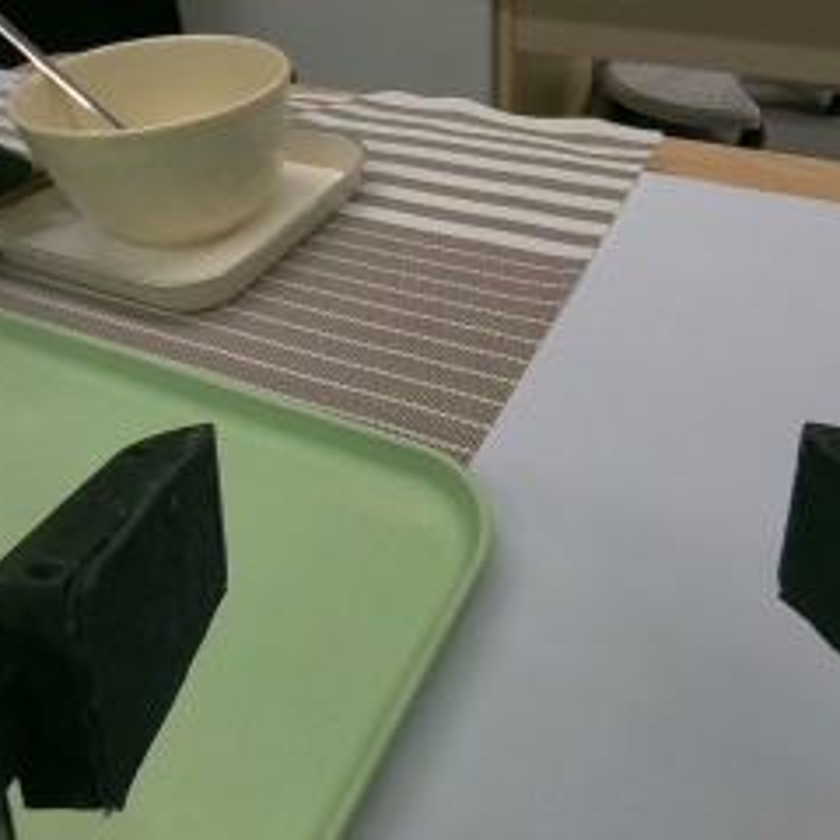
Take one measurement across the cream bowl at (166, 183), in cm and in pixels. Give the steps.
Physical size ≈ 10.1 cm
Edge pixels: (33, 153), (284, 130)
Apparent size = √((284 - 33)² + (153 - 130)²) = 252 px
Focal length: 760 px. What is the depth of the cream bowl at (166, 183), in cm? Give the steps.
Depth = focal length × physical size / apparent size = 760 × 10.1 / 252 = 30.5 cm
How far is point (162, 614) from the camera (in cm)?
7.9
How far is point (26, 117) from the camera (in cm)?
32.4
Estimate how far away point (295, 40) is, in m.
1.575
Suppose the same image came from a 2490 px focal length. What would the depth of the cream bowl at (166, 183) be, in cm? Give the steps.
Depth = focal length × physical size / apparent size = 2490 × 10.1 / 252 = 99.8 cm
